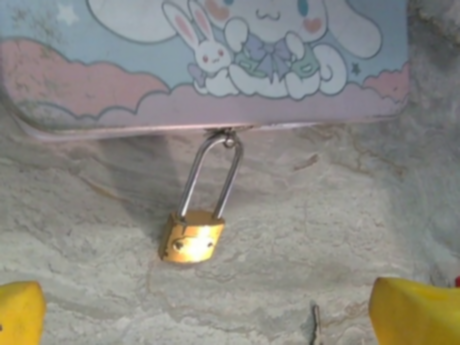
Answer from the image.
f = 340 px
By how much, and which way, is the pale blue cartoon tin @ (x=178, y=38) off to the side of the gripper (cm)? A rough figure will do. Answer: 1 centimeter left
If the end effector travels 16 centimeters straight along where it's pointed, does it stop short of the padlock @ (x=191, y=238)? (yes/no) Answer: no
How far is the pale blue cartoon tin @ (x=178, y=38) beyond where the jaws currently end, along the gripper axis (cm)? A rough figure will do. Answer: 5 centimeters
